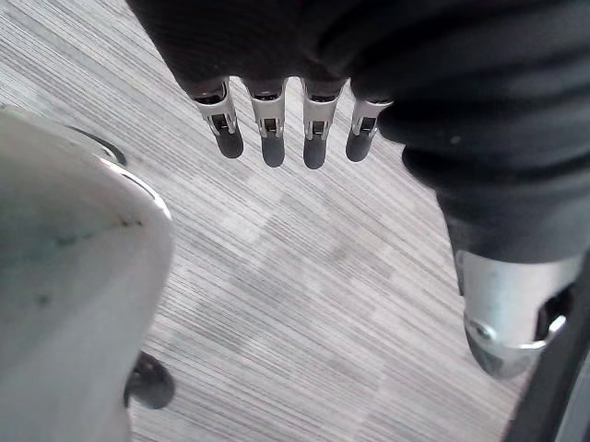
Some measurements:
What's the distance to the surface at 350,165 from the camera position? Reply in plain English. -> The surface at 350,165 lies at roughly 0.602 m from the camera.
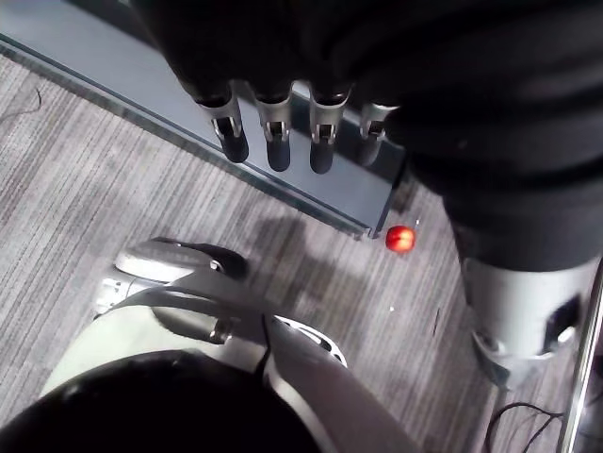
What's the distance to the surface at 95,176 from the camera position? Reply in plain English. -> The surface at 95,176 lies at roughly 0.514 m from the camera.
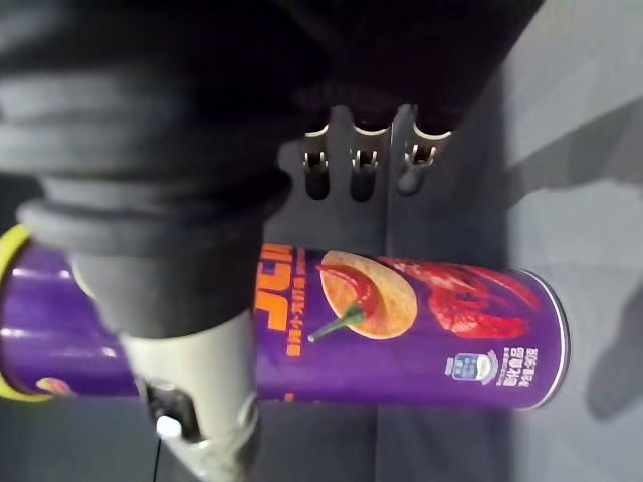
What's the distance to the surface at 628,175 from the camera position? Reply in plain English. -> The surface at 628,175 lies at roughly 0.105 m from the camera.
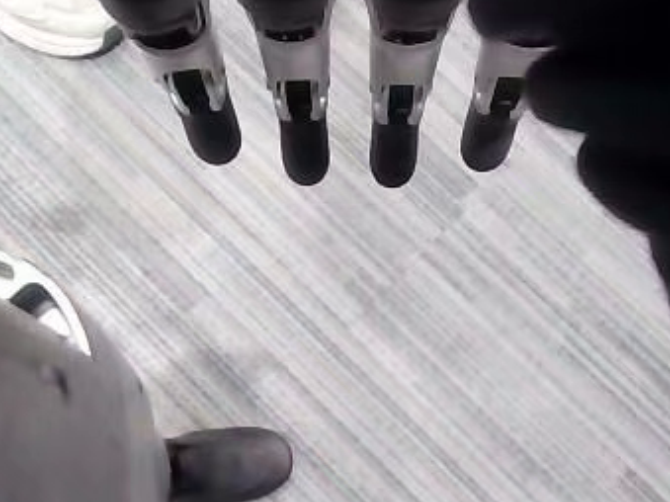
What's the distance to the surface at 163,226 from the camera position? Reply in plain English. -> The surface at 163,226 lies at roughly 0.604 m from the camera.
